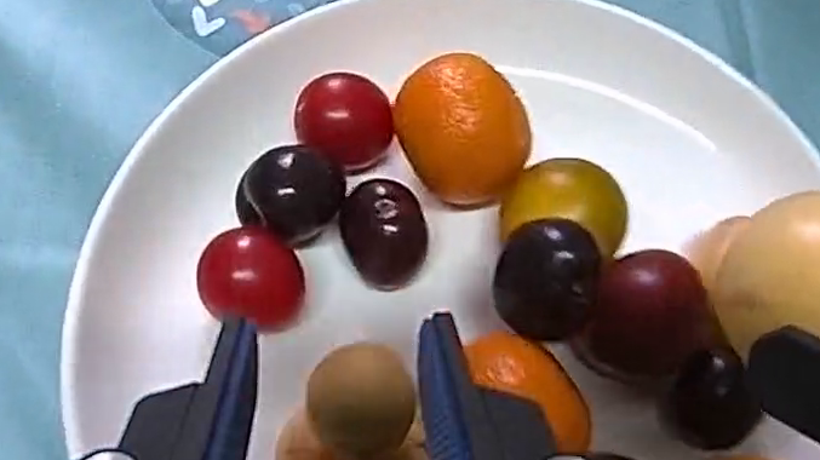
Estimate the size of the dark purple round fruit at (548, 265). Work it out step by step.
Real size ≈ 3.2 cm
Edge pixels: (536, 340), (556, 218)
Size in the image = √((556 − 536)² + (340 − 218)²) = 124 px
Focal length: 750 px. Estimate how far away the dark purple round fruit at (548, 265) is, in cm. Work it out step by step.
Distance = focal length × real size ÷ size in the image = 750 × 3.2 ÷ 124 = 19.4 cm
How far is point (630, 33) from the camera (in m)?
0.253
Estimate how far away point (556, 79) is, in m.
0.261
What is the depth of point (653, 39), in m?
0.250
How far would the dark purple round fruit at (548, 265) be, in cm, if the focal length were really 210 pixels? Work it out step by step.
Distance = focal length × real size ÷ size in the image = 210 × 3.2 ÷ 124 = 5.4 cm
